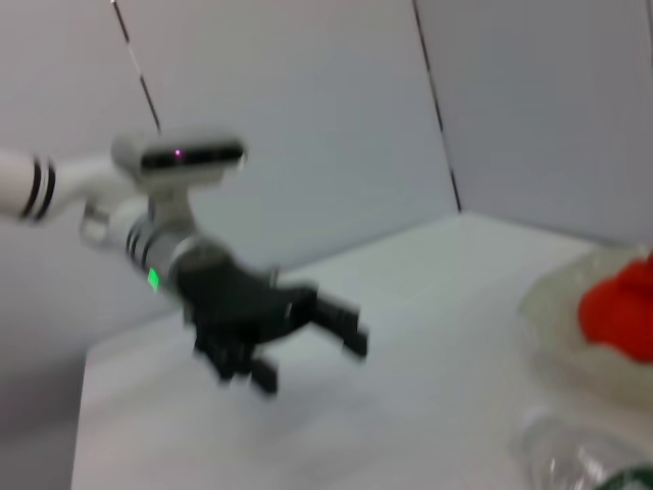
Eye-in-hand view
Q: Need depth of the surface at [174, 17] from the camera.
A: 0.809 meters
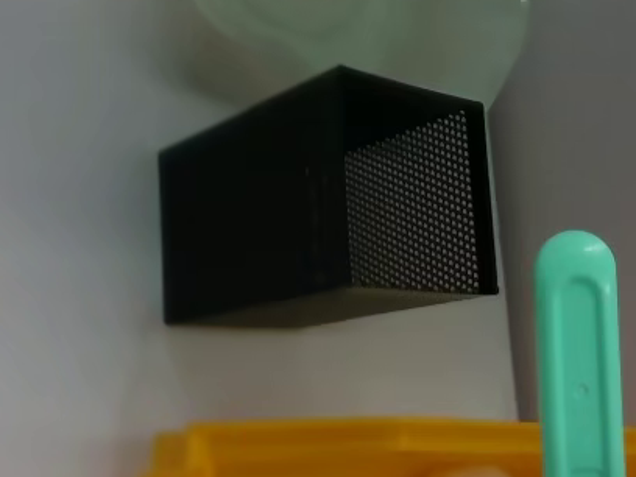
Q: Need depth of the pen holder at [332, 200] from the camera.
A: 0.293 meters
